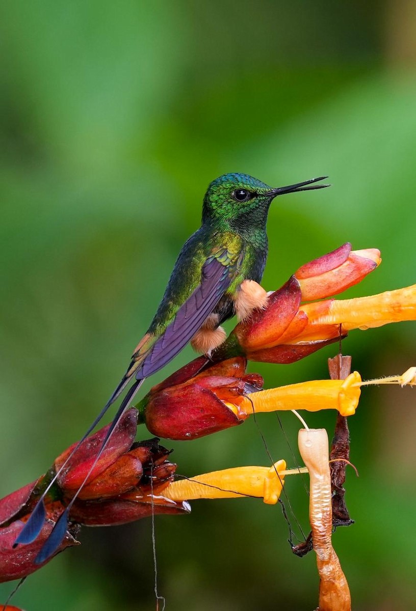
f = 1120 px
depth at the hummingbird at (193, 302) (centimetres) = 26.0
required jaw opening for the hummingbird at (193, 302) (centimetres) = 1.9
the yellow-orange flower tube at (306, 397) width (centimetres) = 0.6
